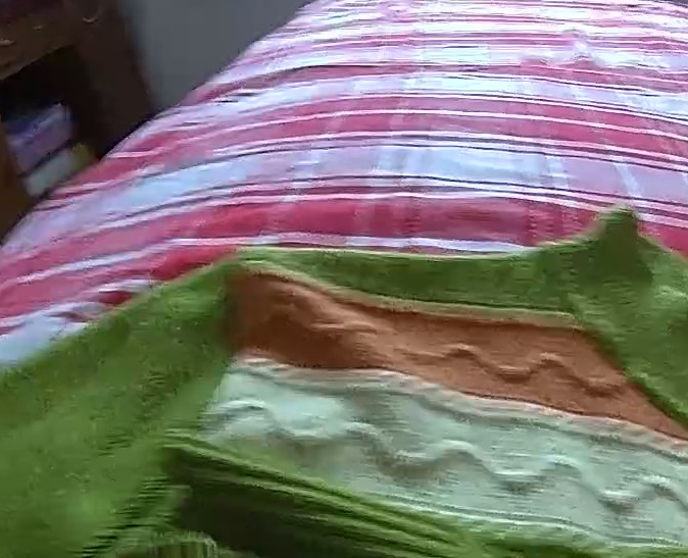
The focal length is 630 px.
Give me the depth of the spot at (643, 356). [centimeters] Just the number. 17.0
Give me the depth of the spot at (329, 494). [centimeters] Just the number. 12.4
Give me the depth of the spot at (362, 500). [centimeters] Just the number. 12.3
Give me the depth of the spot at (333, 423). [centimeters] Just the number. 15.7
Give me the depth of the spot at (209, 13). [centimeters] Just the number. 199.8
